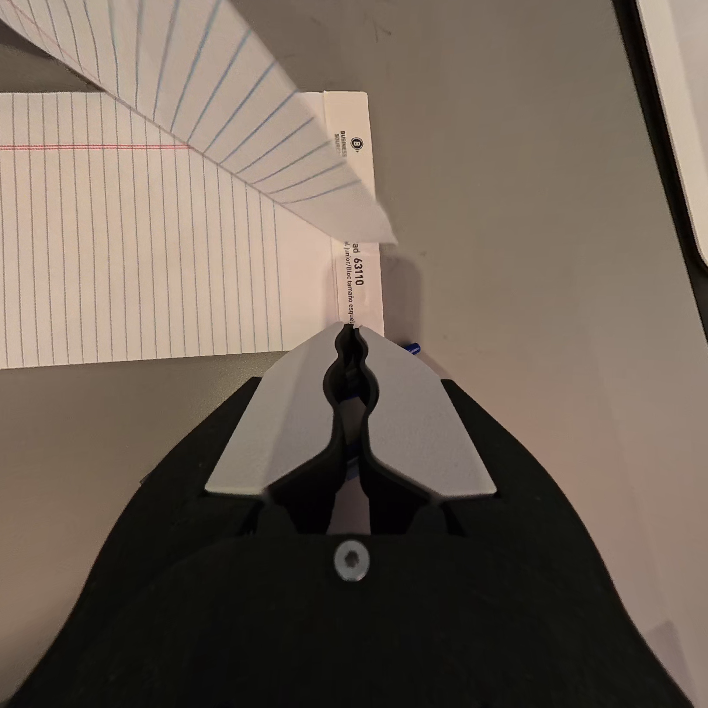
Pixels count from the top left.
Q1. Measure the straight-line distance from the binding strip located at x=356, y=268 to pixel x=296, y=164. Answer in cm. Number only.
A1. 5.3

Q2. From the camera, how far is the binding strip located at x=356, y=268? Answer in cm. Number only.
A2. 15.0

Q3. distance from camera to pixel x=316, y=66? Answer in cm. Number only.
A3. 15.2

Q4. Of pixel x=423, y=253 and pixel x=85, y=49, which is a longer way from the camera?
A4. pixel x=423, y=253

Q5. Do you think pixel x=160, y=549 or pixel x=93, y=133 is closer to the camera?
A5. pixel x=160, y=549

Q6. How far away does pixel x=313, y=364 sit from the point where this was shot? Answer in cm. Number only.
A6. 10.0

Q7. Pixel x=296, y=164 — depth? Answer in cm. Number only.
A7. 11.1

